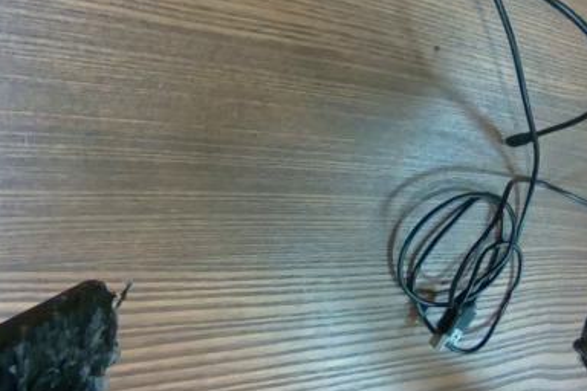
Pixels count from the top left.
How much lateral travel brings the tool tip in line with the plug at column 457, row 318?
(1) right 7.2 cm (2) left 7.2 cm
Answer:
(1) right 7.2 cm
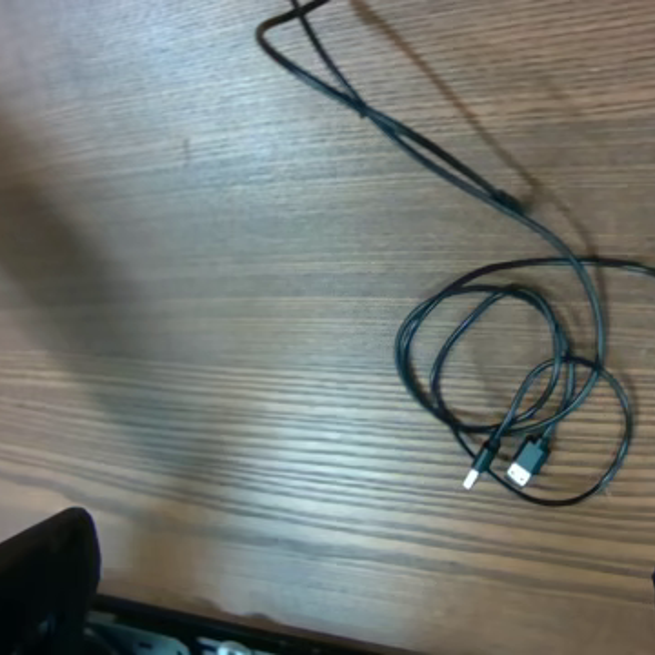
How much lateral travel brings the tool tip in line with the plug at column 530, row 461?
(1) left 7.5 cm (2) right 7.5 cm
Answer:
(2) right 7.5 cm
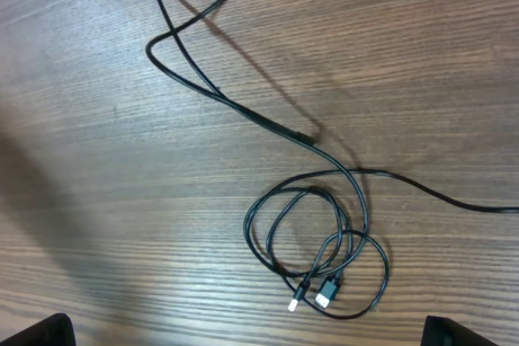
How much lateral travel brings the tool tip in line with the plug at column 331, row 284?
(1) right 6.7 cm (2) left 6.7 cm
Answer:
(1) right 6.7 cm
